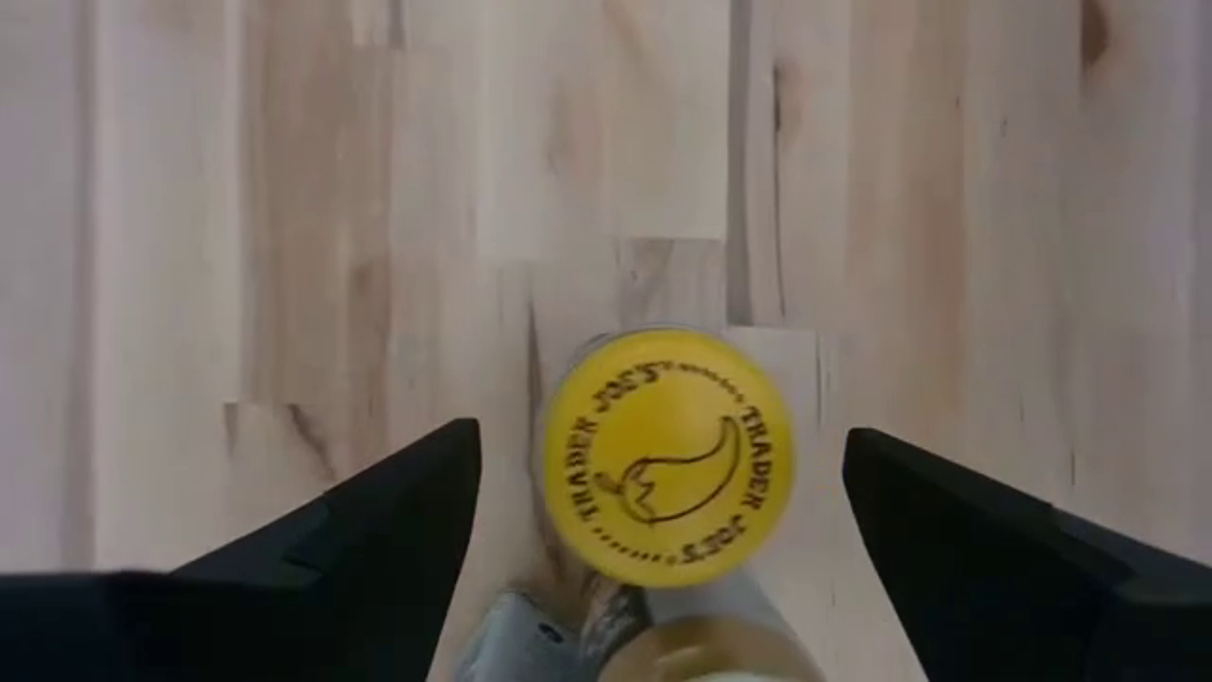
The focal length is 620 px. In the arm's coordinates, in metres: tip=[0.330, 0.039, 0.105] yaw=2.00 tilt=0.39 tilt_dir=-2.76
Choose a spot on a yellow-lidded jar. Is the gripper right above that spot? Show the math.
Yellow-lidded jar: pixel (667, 457)
Where the gripper would land: (667, 448)
Gap right in the image ≈ -0.001 m
Gap up in the image ≈ -0.002 m
Image right, in the arm's axes = (cos(yaw), sin(yaw)) = (cos(2.00), sin(2.00)) = (-0.416, 0.909)
Image up, in the arm's axes = (-sin(yaw), cos(yaw)) = (-0.909, -0.416)
Move = gap right × image right + gap up × image up = -0.001 × (-0.416, 0.909) + (-0.002) × (-0.909, -0.416) = (0.002, 0.000) m
Goal = tip + move = (0.330, 0.039) + (0.002, 0.000) = (0.332, 0.039) m
Distance to move = √(0.002² + 0.000²) = 0.002 m
Lined up (within 0.02 m)? 0.002 < 0.02, so yes
